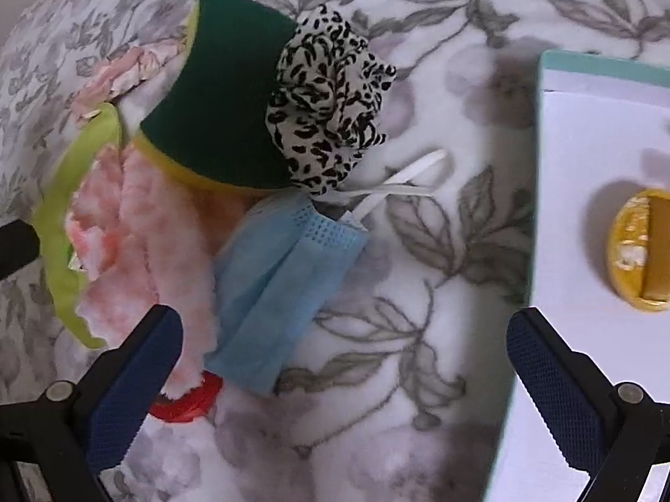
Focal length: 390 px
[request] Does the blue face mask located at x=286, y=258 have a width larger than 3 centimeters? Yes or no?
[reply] yes
